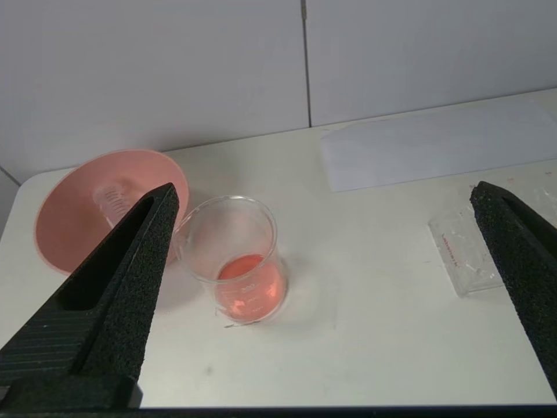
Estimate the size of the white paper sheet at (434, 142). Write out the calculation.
True size ~ 30.1 cm
Edge pixels: (324, 160), (556, 124)
Size in pixels = sqrt((556 - 324)**2 + (160 - 124)**2) = 235 px
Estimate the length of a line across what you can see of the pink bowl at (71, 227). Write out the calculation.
True size ~ 14.9 cm
Edge pixels: (34, 237), (181, 170)
Size in pixels = sqrt((181 - 34)**2 + (237 - 170)**2) = 162 px
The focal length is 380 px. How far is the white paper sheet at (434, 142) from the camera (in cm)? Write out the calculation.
Distance = focal length * true size / size in pixels = 380 * 30.1 / 235 = 48.7 cm
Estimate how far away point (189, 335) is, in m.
0.361
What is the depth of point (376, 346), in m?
0.343
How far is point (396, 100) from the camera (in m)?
0.493
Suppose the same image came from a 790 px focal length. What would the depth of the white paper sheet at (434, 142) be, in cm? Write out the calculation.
Distance = focal length * true size / size in pixels = 790 * 30.1 / 235 = 101.2 cm
